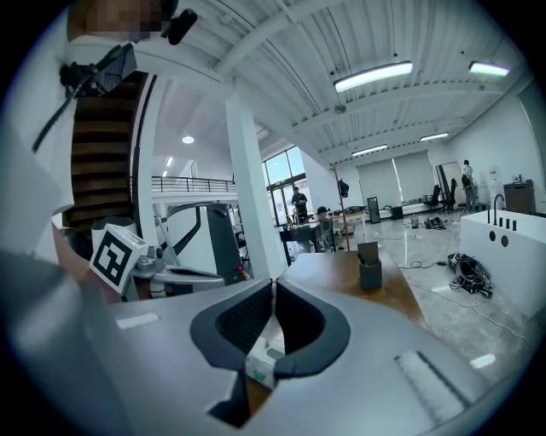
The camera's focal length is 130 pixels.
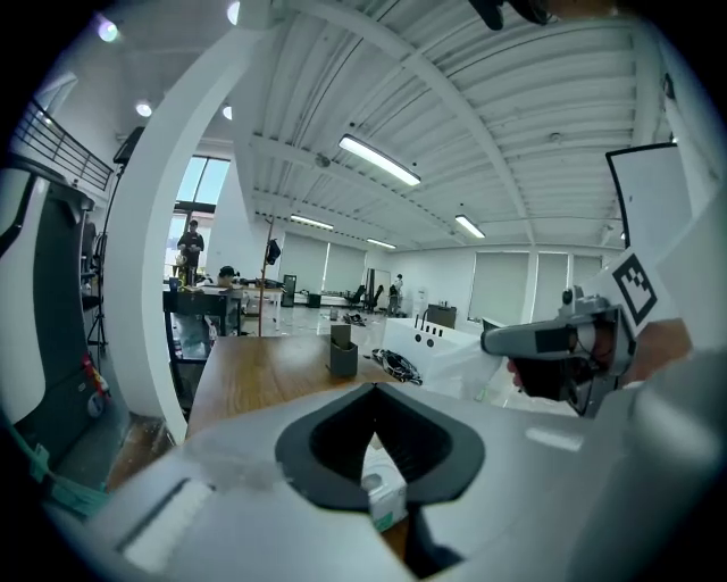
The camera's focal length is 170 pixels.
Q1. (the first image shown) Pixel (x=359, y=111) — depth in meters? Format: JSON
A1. {"result_m": 1.95}

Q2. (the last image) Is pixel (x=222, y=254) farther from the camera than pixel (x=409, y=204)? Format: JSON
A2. {"result": true}

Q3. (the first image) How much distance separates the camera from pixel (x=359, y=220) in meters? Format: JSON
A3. {"result_m": 4.80}

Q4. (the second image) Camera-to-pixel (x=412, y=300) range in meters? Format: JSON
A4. {"result_m": 5.32}

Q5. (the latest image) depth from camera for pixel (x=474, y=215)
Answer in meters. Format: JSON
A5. {"result_m": 3.04}

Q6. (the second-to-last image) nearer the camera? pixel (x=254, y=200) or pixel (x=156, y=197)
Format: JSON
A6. {"result": "pixel (x=254, y=200)"}

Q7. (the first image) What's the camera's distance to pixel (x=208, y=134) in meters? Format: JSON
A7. {"result_m": 5.16}

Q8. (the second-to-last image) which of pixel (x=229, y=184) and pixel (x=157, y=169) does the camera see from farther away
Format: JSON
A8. {"result": "pixel (x=229, y=184)"}

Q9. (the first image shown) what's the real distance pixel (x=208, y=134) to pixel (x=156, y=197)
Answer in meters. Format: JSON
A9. {"result_m": 3.73}

